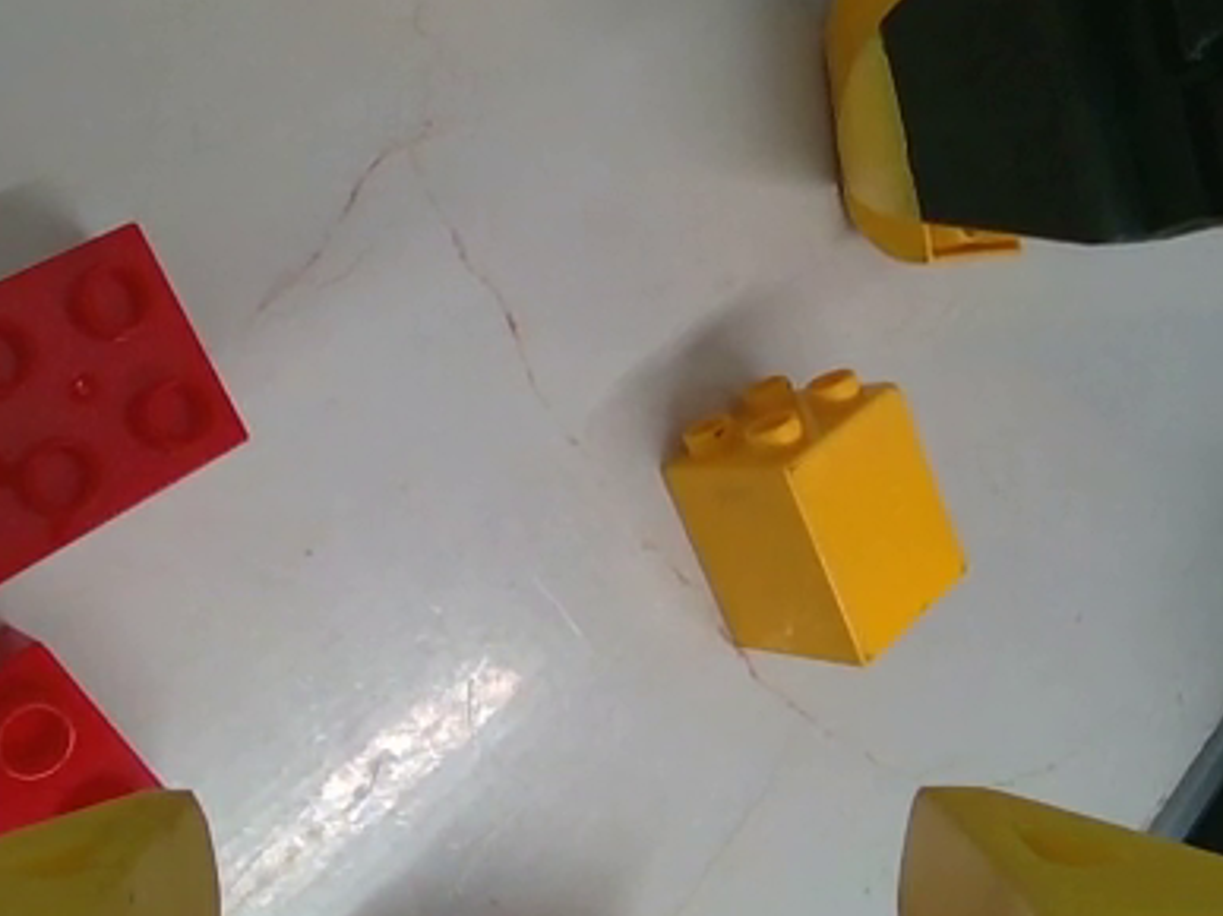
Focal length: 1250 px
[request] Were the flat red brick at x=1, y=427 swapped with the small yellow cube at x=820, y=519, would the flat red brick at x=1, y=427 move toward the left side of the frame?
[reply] No.
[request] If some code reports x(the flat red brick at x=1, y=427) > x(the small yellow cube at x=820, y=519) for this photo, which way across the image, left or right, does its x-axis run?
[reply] Left.
